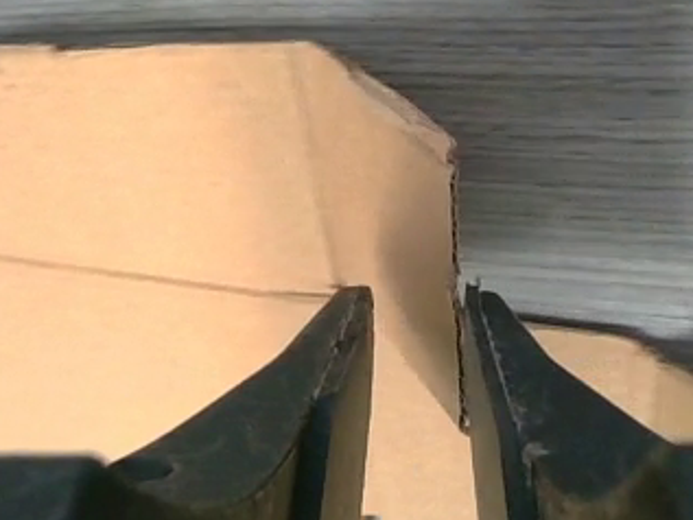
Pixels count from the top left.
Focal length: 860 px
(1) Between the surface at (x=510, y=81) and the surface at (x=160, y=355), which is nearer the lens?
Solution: the surface at (x=510, y=81)
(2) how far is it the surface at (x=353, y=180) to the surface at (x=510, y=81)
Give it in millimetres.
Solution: around 40 mm
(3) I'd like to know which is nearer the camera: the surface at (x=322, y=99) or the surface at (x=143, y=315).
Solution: the surface at (x=322, y=99)
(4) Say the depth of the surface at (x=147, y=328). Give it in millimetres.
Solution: around 227 mm
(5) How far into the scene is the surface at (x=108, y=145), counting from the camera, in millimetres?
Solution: around 205 mm
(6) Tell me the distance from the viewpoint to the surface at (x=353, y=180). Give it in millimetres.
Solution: around 179 mm
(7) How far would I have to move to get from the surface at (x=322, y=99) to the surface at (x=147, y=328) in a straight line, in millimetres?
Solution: around 86 mm
